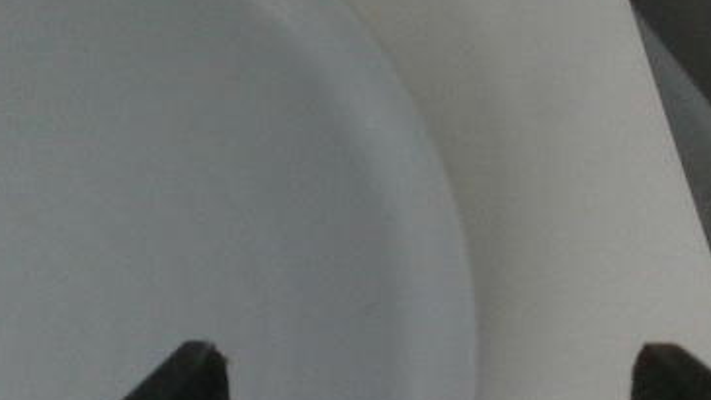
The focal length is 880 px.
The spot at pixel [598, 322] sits 176 millimeters from the camera.
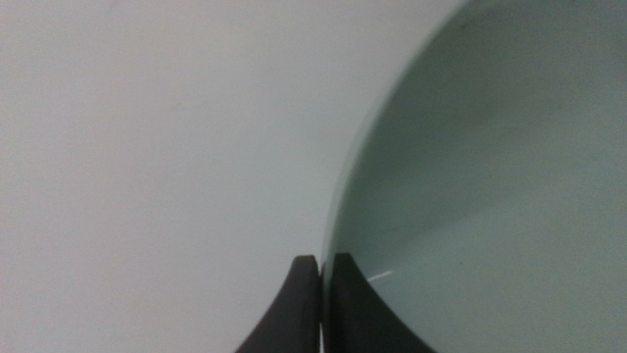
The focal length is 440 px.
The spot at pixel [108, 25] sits 254 millimeters from the camera.
